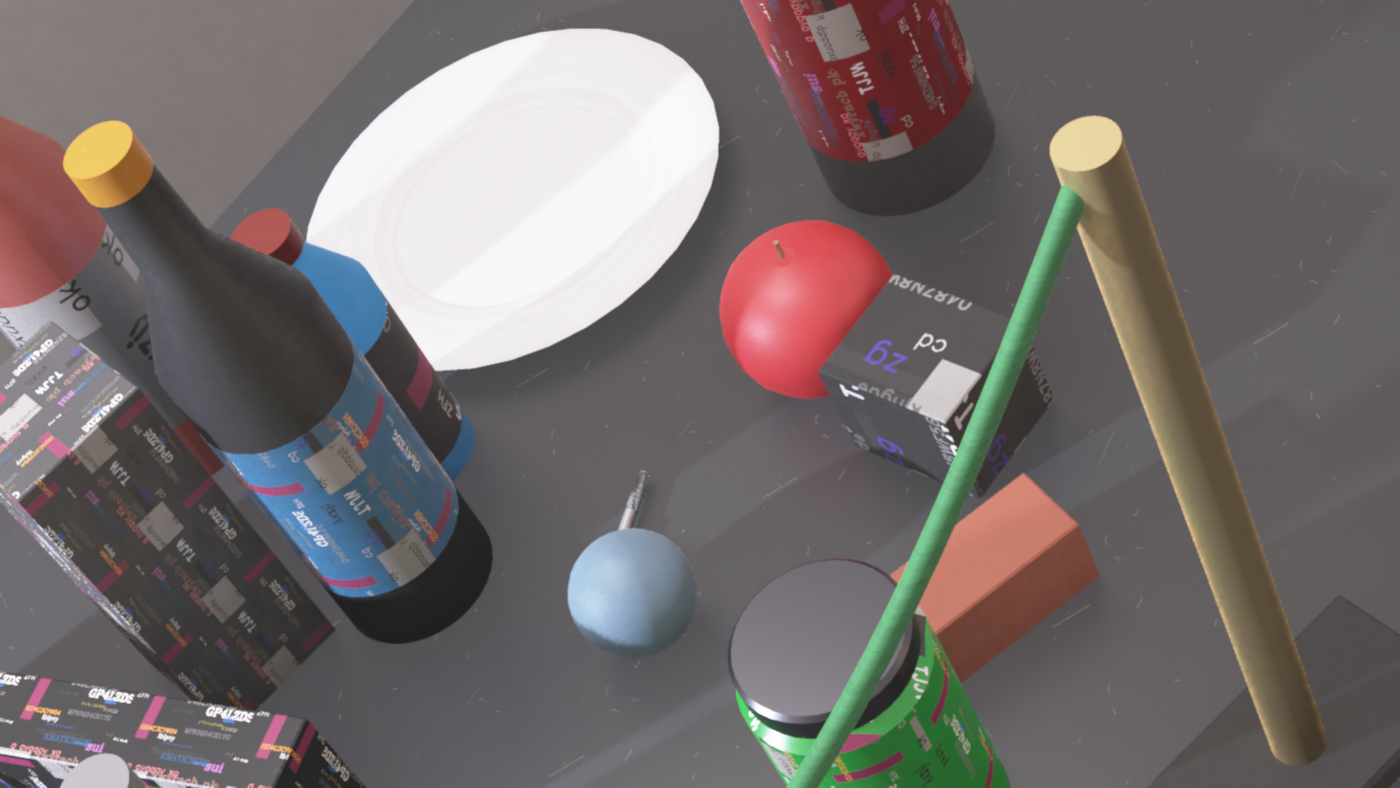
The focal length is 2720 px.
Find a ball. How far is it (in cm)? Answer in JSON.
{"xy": [632, 593], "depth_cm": 116.0}
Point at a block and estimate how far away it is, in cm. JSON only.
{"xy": [1004, 574], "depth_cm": 111.2}
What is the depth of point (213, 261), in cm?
109.9
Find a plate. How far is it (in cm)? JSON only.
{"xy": [524, 190], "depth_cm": 141.0}
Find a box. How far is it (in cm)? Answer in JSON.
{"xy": [146, 527], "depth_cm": 117.1}
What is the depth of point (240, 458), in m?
1.151
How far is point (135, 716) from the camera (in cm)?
116.7
